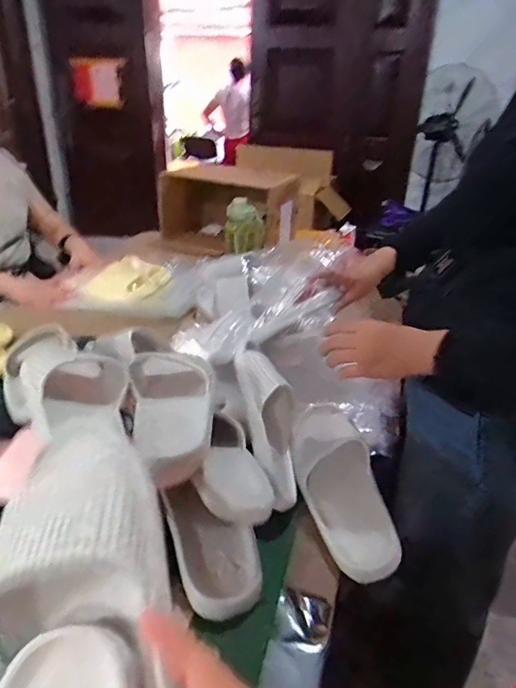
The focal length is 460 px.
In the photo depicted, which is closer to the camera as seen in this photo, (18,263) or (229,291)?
(229,291)

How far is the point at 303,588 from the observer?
534 millimetres

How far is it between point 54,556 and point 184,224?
4.466 ft

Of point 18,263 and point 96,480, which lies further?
point 18,263

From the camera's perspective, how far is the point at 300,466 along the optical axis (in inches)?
25.61

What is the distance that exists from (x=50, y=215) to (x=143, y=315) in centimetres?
65.9

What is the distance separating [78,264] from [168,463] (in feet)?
3.472

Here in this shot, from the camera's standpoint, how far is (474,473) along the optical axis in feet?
1.995

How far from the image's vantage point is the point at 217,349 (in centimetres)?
88.3

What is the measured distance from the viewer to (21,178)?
1.398 meters

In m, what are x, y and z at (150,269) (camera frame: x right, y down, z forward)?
(-0.288, -0.201, 1.237)

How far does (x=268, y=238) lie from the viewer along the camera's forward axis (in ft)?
4.799

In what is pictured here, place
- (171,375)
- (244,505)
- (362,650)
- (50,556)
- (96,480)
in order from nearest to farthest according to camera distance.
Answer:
(50,556) → (96,480) → (244,505) → (171,375) → (362,650)

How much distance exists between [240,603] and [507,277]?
507mm

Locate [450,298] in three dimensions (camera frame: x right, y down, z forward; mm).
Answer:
(279, -67, 671)

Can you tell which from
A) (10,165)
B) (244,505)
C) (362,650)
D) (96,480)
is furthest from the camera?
(10,165)

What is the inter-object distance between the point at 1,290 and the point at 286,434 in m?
0.896

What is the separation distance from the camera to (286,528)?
58.3 cm

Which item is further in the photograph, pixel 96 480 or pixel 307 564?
pixel 307 564

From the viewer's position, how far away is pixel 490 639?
1120 mm

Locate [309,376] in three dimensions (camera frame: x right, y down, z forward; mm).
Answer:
(95, 61, 855)

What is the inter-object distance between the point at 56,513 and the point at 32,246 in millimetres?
1402

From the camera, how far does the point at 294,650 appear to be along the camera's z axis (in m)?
0.483
